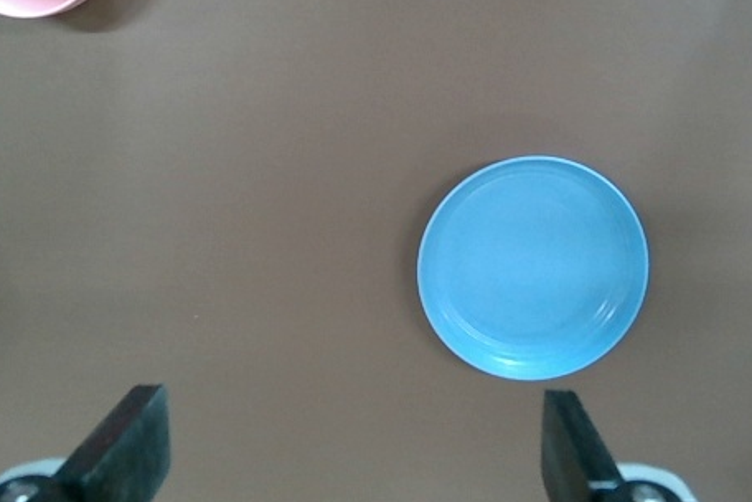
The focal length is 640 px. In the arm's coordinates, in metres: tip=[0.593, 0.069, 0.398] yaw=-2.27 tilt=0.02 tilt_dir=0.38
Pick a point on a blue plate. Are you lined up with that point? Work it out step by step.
Blue plate: at (533, 260)
Going straight down, the gripper lands at: (396, 192)
Error right in the image: about 0.120 m
Error up in the image: about -0.061 m
Image right, in the arm's axes = (cos(yaw), sin(yaw)) = (cos(-2.27), sin(-2.27)) = (-0.644, -0.765)
Image up, in the arm's axes = (-sin(yaw), cos(yaw)) = (0.765, -0.644)
Move = error right * image right + error up * image up = 0.120 * (-0.644, -0.765) + (-0.061) * (0.765, -0.644) = (-0.124, -0.053) m
Goal = tip + move = (0.593, 0.069) + (-0.124, -0.053) = (0.469, 0.016) m
Length of the move = sqrt((-0.124)^2 + (-0.053)^2) = 0.135 m
Lined up (within 0.02 m)? 0.135 >= 0.02, so no
